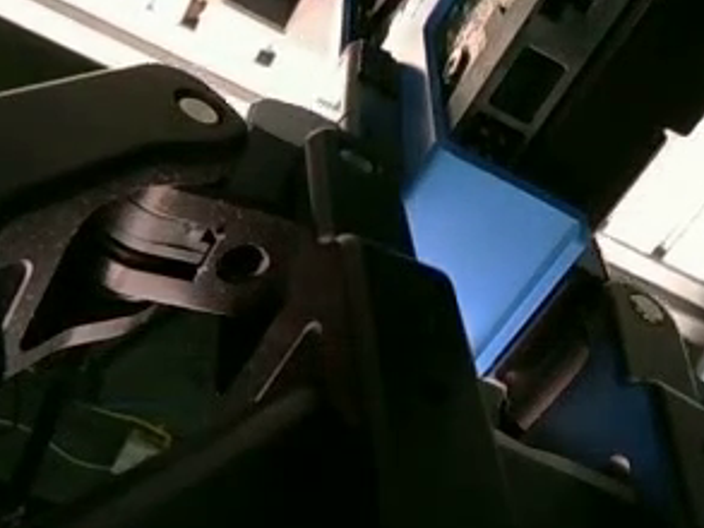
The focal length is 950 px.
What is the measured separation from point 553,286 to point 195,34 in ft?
1.186

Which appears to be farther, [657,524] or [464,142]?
[464,142]

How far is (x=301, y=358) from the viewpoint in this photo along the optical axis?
0.309 feet

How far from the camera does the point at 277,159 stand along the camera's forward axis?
0.383 ft

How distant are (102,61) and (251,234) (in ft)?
1.266

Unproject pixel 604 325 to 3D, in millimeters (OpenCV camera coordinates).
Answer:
(32, 8, 122)

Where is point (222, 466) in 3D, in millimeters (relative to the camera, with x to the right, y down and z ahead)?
(-10, 16, 77)

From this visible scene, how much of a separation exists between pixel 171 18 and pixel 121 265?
0.372m

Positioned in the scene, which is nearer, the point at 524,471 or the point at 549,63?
the point at 524,471

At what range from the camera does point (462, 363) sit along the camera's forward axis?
89mm

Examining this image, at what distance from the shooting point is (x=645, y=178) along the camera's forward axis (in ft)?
1.625

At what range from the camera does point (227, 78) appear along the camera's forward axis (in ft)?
1.544

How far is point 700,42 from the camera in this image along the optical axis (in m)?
0.117

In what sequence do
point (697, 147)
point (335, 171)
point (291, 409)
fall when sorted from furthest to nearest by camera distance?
point (697, 147), point (335, 171), point (291, 409)

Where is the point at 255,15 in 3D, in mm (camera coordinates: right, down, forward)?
(-41, -106, 403)

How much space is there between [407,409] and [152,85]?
0.167 ft

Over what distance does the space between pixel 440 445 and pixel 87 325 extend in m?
0.046

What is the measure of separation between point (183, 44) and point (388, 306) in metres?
0.397

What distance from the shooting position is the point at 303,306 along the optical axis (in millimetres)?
98

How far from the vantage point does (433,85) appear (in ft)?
0.457

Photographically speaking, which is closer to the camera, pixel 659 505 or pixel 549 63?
pixel 659 505

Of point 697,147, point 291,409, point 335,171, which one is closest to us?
point 291,409

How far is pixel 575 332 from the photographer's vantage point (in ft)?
0.423
